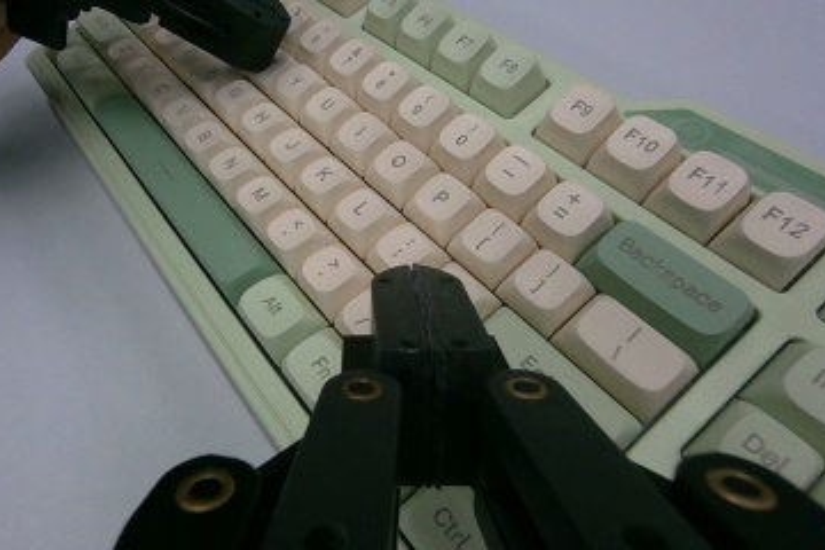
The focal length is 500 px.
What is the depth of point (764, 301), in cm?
11.5
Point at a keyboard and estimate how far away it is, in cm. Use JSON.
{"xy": [640, 234], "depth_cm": 12.2}
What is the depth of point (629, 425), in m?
0.108
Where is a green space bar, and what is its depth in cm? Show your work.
Position in the image: (234, 260)
Opposite edges: (161, 210), (202, 176)
Size in the image = √((202 - 161)² + (210 - 176)²) = 53 px
Real size ≈ 1.7 cm
Distance = focal length × real size / size in the image = 500 × 1.7 / 53 = 16.0 cm
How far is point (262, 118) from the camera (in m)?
0.174
